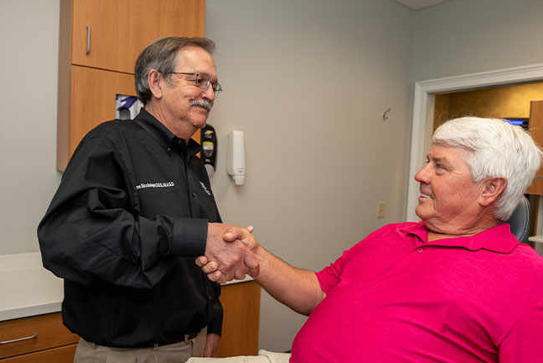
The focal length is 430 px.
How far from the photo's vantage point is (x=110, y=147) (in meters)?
1.36

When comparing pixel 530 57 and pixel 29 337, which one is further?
pixel 530 57

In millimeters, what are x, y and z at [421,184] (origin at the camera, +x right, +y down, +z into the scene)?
(502, 11, 1399)

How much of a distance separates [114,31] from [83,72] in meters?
0.25

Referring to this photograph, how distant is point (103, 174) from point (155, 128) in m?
0.30

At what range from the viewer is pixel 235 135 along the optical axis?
9.04 feet

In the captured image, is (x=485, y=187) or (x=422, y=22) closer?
(x=485, y=187)

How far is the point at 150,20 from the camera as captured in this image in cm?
214

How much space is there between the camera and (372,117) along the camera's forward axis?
145 inches

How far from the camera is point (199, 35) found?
2.33 metres

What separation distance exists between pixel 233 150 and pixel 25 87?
1.16 m

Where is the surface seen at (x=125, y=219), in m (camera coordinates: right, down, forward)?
(-0.41, 0.11, 1.22)

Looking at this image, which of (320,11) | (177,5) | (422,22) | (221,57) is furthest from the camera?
(422,22)

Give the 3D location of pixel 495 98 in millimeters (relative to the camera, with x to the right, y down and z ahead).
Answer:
(2977, -1108, 5499)

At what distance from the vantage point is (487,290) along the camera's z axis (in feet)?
3.49

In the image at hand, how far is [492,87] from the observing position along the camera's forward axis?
3.48 meters

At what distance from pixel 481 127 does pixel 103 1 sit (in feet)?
5.65

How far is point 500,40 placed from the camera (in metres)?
3.33

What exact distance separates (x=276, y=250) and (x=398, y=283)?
6.48ft

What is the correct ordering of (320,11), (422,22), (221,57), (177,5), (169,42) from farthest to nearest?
(422,22), (320,11), (221,57), (177,5), (169,42)

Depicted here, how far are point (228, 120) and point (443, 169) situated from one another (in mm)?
1744

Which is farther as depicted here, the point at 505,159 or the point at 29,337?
the point at 29,337

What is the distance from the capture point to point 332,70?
3365mm
